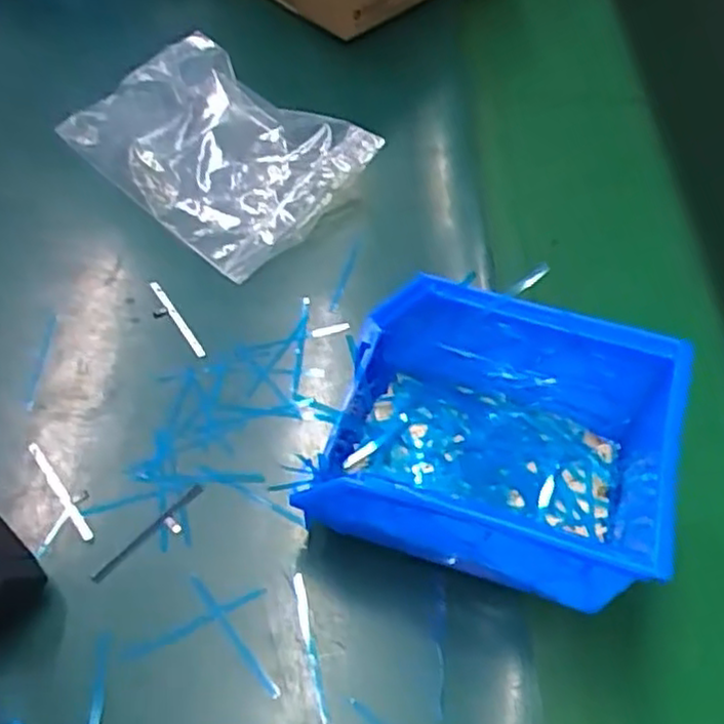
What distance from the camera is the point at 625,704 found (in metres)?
0.296

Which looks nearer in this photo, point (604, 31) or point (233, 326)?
point (233, 326)

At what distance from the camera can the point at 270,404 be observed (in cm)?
37.3

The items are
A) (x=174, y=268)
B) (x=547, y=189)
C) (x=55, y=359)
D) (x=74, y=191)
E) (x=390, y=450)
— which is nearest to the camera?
(x=390, y=450)

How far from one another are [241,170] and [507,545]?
281 mm

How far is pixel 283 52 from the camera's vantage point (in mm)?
662

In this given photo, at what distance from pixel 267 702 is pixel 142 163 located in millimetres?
332

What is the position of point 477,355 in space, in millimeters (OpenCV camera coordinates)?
(53, -3, 342)

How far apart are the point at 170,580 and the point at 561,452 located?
0.597 ft

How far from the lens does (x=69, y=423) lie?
14.32 inches

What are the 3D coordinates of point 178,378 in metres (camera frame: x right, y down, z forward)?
(-0.094, 0.009, 0.381)

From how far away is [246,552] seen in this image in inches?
12.76

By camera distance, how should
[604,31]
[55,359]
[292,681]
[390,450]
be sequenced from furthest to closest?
1. [604,31]
2. [55,359]
3. [390,450]
4. [292,681]

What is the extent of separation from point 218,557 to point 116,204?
24.5cm

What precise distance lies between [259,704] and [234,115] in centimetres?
34.3

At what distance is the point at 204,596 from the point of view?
31.4cm

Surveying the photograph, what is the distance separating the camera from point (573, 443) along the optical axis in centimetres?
34.2

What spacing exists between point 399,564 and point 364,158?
0.830ft

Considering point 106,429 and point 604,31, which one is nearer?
point 106,429

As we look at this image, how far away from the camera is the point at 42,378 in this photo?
1.238 feet

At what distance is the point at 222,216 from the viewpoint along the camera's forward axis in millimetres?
437

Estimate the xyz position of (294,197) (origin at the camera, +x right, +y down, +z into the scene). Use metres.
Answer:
(-0.039, -0.095, 0.429)

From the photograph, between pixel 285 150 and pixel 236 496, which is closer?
pixel 236 496
